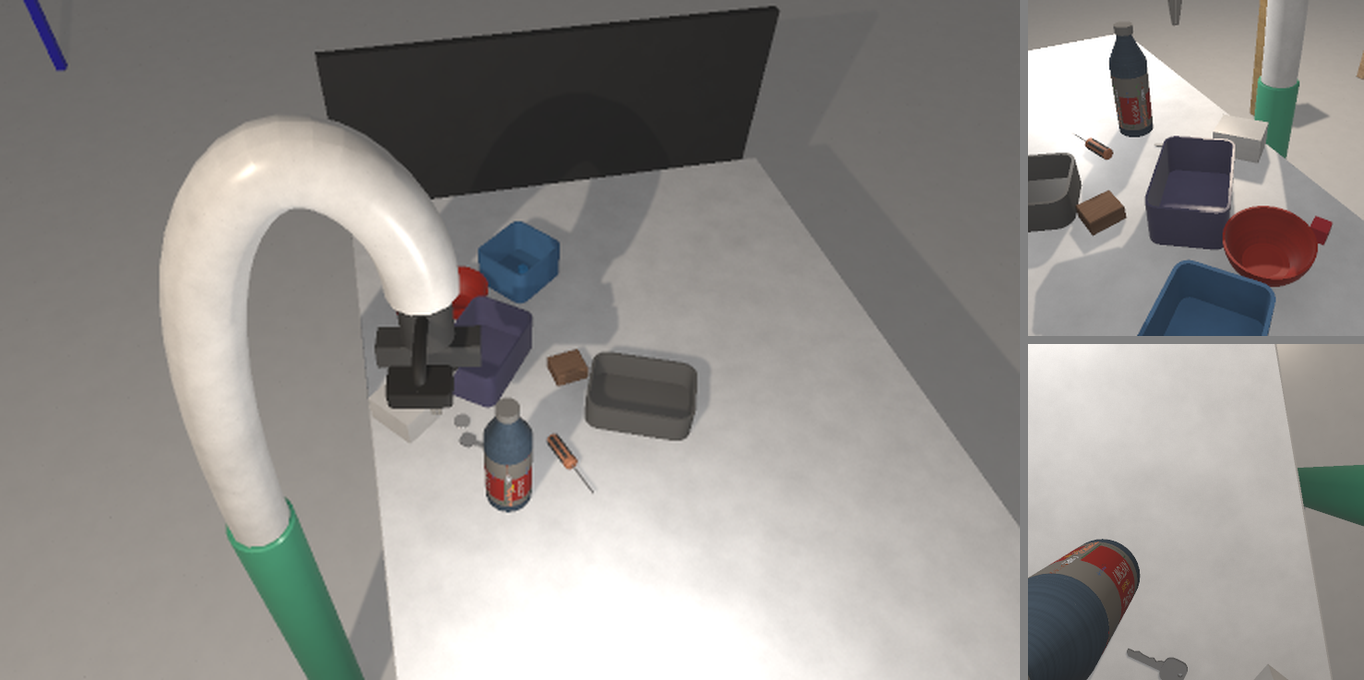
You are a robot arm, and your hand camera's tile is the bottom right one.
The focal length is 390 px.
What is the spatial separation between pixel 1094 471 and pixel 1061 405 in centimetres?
6.0

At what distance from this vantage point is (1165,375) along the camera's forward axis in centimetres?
32.0

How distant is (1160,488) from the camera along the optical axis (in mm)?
329

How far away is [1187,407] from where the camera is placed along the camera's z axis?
32.2 cm

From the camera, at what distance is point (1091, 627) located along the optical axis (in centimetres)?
19.9

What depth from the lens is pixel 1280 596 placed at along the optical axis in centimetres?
33.7

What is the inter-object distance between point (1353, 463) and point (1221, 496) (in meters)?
0.806

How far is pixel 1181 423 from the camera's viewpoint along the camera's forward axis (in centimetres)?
32.4

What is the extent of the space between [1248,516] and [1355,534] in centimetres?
81.1

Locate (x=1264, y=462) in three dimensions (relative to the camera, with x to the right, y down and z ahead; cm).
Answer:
(5.7, -4.1, 32.6)

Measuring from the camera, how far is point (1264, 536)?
0.332 metres

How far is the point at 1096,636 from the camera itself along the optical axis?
201mm

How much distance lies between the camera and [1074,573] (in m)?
0.227

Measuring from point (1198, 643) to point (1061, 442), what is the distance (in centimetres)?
20.8

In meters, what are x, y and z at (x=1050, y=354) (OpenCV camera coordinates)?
(-0.117, -0.126, 0.320)

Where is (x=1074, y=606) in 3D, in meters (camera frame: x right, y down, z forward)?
(-0.061, 0.048, 0.197)
